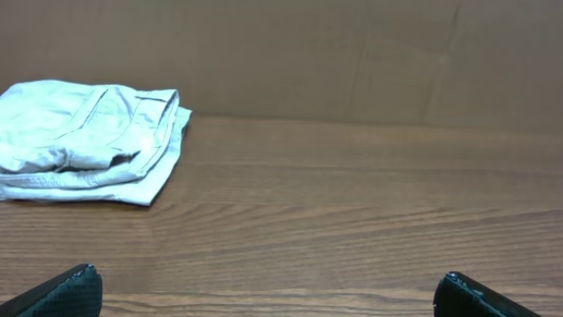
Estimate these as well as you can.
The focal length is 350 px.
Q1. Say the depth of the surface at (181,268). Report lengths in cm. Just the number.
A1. 31.4

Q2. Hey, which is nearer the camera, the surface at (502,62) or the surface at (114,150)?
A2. surface at (114,150)

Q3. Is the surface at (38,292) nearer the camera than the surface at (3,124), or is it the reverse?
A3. surface at (38,292)

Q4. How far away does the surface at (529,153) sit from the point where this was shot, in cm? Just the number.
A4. 61.3

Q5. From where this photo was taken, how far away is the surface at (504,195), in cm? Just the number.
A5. 48.3

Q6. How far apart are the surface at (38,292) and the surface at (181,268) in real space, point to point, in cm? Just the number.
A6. 25.4

